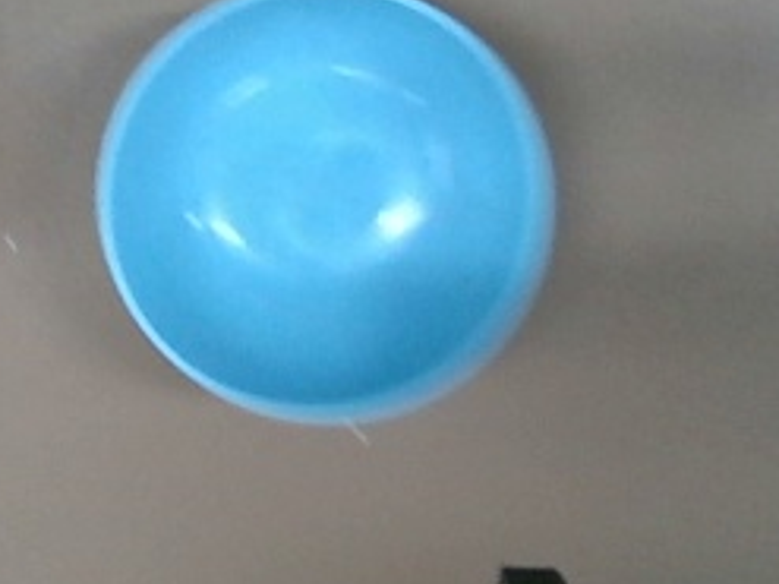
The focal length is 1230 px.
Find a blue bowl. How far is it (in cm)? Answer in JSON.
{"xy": [323, 172], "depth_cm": 40.4}
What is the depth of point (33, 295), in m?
0.434
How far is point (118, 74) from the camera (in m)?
0.423
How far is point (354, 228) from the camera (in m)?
0.405
